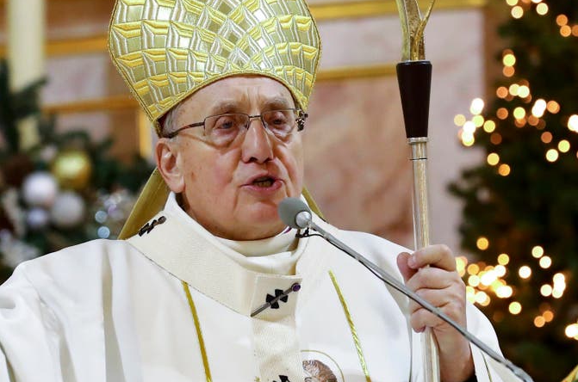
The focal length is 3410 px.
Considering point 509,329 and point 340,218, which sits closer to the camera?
point 509,329

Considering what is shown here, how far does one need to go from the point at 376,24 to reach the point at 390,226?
2.66 ft

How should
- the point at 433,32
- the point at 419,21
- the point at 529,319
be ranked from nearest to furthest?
the point at 419,21 → the point at 529,319 → the point at 433,32

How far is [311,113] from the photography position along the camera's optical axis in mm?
13369

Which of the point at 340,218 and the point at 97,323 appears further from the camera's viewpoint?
the point at 340,218

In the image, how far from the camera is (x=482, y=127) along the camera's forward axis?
11.6 meters

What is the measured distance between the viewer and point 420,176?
620 centimetres

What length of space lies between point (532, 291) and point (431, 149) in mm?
1646

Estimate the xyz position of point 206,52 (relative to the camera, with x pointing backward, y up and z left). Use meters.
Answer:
(-7.41, 0.30, 0.18)

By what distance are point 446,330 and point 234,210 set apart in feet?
2.44

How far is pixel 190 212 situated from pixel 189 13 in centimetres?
45

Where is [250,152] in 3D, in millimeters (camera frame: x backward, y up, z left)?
(-7113, 80, 81)

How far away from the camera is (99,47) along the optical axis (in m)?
14.6

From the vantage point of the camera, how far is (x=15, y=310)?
6763mm

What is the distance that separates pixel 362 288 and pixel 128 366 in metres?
0.80

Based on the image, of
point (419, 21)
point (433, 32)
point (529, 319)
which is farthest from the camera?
point (433, 32)

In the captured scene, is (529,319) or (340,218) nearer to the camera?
(529,319)

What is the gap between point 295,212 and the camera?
593cm

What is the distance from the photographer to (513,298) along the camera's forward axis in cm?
1122

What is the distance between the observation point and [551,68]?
37.3ft

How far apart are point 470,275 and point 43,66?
287 centimetres

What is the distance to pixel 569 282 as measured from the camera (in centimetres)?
1116

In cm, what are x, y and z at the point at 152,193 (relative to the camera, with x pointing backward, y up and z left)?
(-784, 0, 31)
